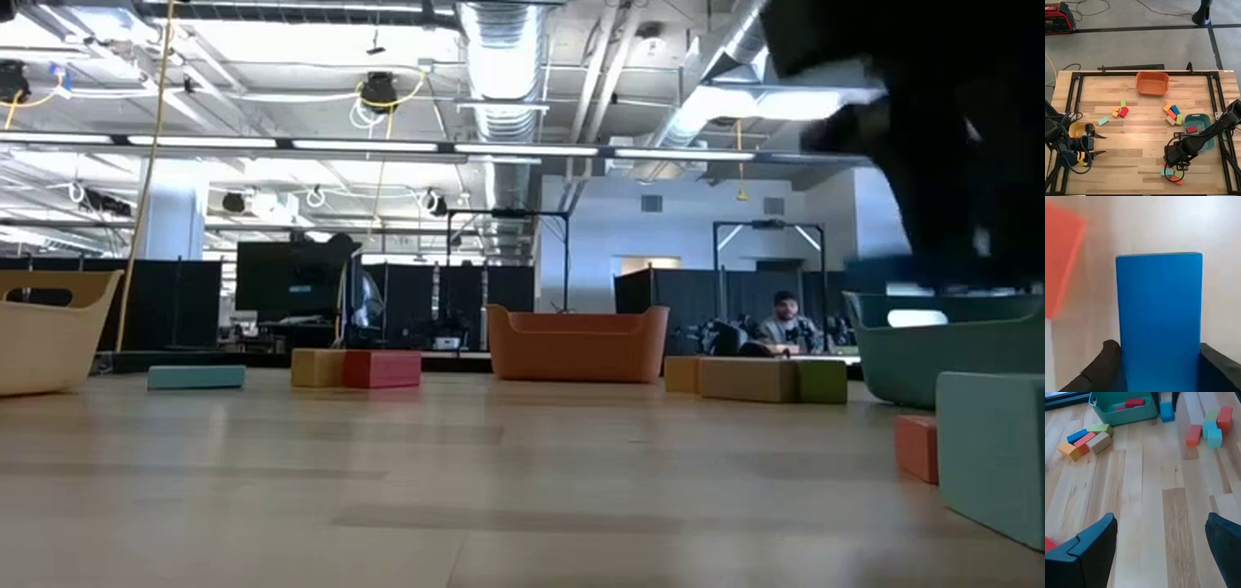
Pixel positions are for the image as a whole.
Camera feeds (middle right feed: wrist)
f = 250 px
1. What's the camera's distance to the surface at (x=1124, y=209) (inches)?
5.9
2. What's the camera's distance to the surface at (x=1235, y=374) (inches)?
2.9
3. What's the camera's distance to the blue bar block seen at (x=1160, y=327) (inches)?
3.4
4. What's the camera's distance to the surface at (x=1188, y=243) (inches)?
6.2
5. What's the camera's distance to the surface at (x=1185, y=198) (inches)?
6.0
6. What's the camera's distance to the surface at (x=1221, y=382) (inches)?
2.9
